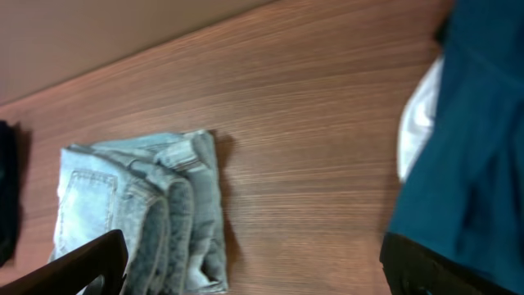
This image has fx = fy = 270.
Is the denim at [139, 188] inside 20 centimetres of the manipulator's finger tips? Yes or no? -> no
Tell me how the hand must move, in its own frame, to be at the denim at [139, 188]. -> left 13.3 centimetres / down 9.2 centimetres / forward 17.3 centimetres
